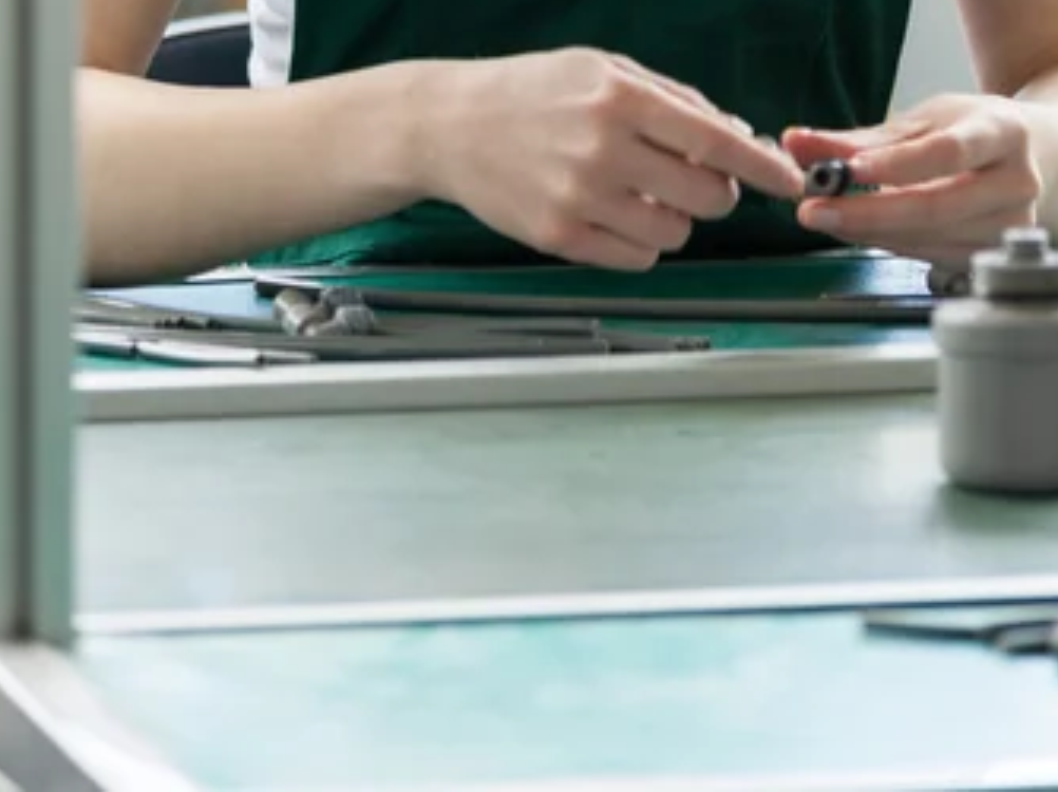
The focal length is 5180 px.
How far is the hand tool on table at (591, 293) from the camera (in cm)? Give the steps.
Edge pixels: (256, 289), (929, 289)
Real size ≈ 25.2 cm
Apparent size = 929 - 256 = 673 px
Depth = focal length · real size / apparent size = 5180 · 25.2 / 673 = 194.0 cm
